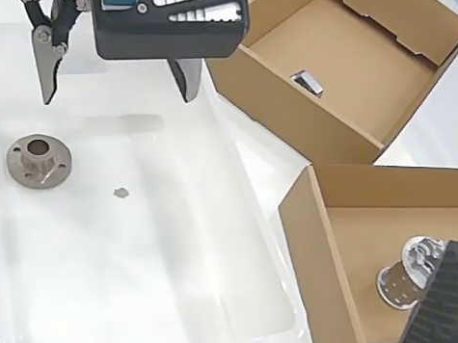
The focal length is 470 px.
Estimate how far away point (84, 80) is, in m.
0.456
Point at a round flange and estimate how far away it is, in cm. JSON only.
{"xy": [40, 163], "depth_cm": 39.1}
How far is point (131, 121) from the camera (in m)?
0.450
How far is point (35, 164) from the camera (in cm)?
38.9
